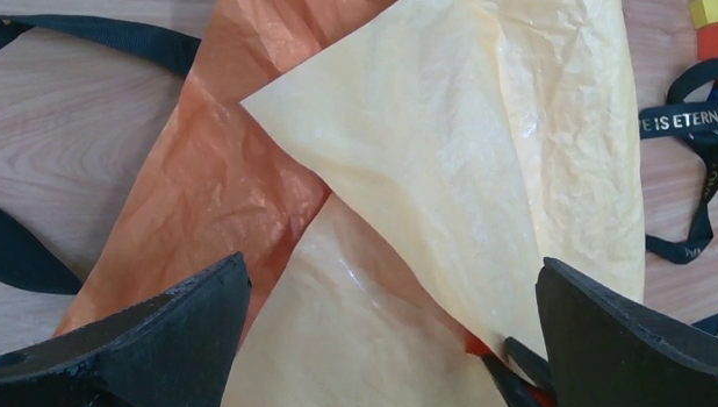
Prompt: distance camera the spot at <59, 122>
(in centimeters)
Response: 22.6 centimeters

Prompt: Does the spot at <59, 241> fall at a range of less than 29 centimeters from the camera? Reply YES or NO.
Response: YES

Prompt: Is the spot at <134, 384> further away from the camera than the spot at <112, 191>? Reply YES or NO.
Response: NO

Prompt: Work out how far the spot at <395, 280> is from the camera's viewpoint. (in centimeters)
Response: 26.2 centimeters

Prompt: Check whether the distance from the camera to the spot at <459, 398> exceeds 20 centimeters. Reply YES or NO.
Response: YES

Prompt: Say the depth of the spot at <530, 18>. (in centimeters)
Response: 26.1 centimeters

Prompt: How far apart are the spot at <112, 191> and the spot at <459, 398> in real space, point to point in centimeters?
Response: 20.9 centimeters

